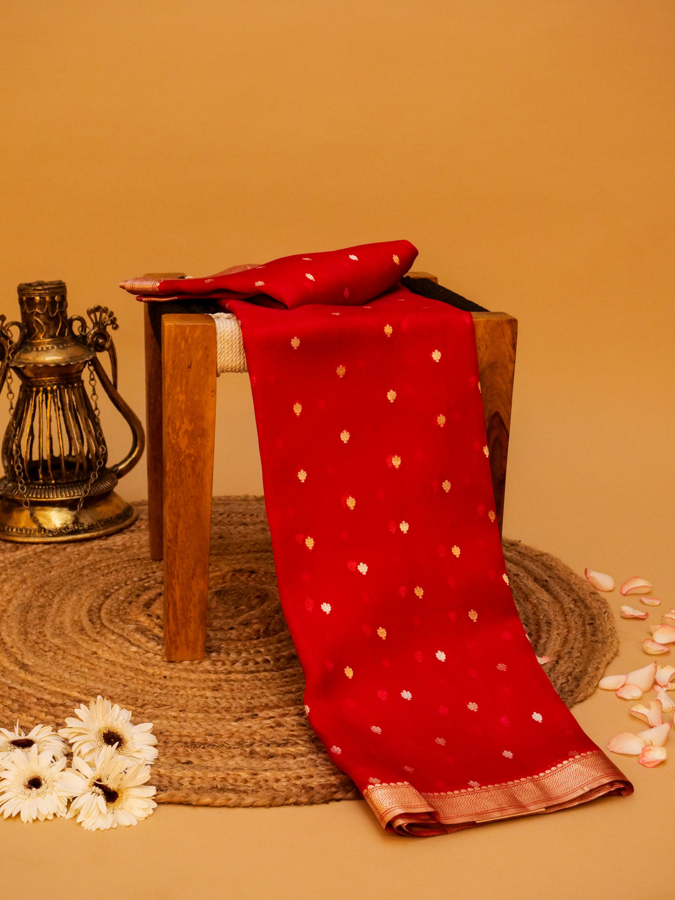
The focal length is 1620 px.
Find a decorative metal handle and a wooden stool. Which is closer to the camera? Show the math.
Decorative metal handle: at (110, 383), depth ≈ 229.6 cm
Wooden stool: at (196, 448), depth ≈ 179.2 cm
Depths: 179.2 < 229.6
Answer: wooden stool
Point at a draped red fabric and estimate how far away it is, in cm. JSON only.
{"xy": [403, 565], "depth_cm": 179.5}
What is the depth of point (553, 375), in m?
2.883
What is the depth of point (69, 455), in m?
2.295
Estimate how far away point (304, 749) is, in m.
1.693
